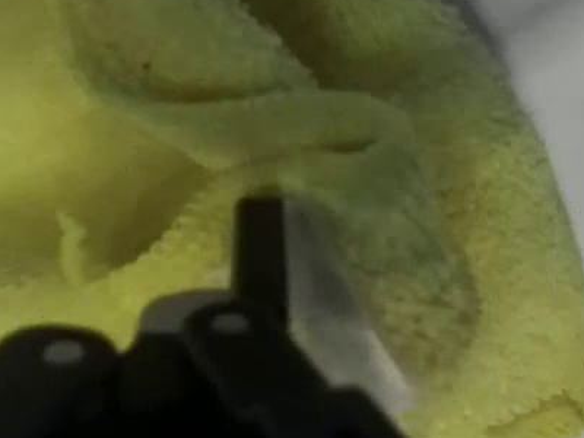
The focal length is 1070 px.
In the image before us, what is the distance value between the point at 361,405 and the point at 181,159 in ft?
0.32

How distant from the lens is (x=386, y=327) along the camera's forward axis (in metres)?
0.18

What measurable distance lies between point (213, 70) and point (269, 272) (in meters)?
0.05

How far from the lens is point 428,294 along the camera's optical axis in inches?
7.04

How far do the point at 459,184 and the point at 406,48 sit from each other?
27 mm

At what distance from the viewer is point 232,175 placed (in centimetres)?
17.7

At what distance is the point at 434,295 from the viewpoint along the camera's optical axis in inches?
7.07

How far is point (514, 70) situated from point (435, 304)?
6.4 cm

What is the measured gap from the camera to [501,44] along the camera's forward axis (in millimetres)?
217

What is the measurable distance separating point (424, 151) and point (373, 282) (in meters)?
0.03

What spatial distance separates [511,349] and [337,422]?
4.50 inches

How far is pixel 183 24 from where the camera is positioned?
0.18 m

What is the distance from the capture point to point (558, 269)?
20.7cm

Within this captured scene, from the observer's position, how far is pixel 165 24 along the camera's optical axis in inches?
7.02

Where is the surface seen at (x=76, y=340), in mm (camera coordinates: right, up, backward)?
(-24, -13, -119)

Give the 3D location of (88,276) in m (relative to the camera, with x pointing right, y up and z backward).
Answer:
(-0.037, -0.010, -0.193)

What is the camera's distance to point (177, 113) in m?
0.18

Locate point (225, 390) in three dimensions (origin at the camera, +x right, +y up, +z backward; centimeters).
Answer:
(-0.7, -1.7, -11.2)
